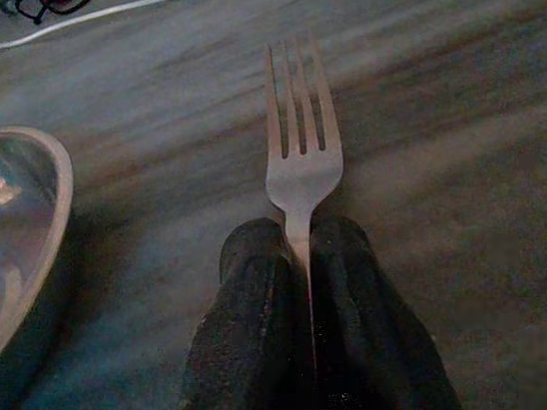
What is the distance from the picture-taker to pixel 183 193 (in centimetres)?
13.8

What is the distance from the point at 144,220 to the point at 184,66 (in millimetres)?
101

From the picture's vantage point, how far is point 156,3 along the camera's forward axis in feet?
0.89

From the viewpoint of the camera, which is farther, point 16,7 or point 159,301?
point 16,7

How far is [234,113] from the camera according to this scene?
0.16 m

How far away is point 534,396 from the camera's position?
0.250 ft

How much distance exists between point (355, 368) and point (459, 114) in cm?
9.6

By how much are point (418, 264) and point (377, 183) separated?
0.093 feet

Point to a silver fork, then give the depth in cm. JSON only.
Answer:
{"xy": [301, 148], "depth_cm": 13.7}

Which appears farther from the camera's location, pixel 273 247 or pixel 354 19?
pixel 354 19

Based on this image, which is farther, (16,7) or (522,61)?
(16,7)

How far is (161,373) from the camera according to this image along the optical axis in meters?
0.10

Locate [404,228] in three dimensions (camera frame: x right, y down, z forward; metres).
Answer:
(0.034, 0.006, 0.105)

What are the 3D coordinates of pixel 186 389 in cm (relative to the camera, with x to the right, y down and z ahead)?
(-1.3, 2.7, 5.7)

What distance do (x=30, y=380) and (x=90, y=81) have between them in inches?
6.66

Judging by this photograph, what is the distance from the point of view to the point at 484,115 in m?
0.12

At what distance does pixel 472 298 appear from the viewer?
0.09 m

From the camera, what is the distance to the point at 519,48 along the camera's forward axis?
13.9cm
